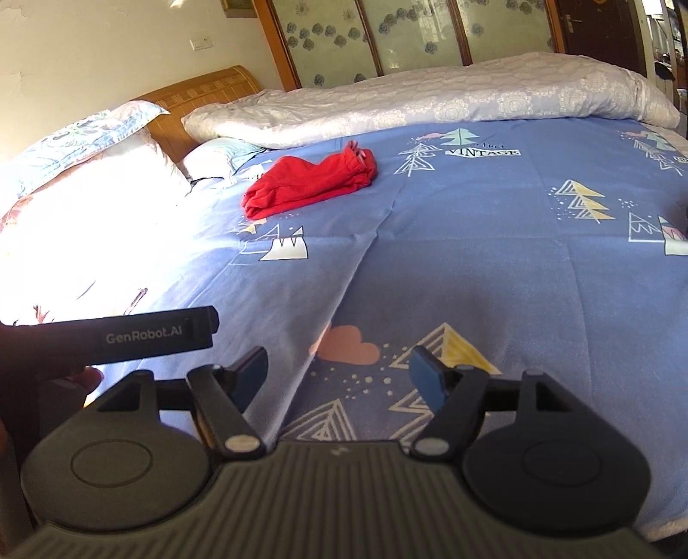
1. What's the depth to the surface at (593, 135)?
54.3cm
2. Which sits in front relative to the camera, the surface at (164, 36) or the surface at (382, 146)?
The surface at (382, 146)
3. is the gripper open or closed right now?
The gripper is open, with a wide gap between its two fingers.
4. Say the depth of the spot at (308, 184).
61.9cm
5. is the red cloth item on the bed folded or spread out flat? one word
Folded
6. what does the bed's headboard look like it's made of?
The headboard looks like it's made of wood.
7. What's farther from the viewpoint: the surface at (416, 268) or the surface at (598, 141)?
The surface at (598, 141)
